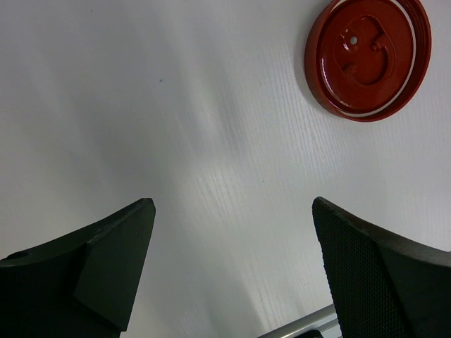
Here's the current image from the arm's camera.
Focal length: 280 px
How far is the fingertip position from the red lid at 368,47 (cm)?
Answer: around 20.9 centimetres
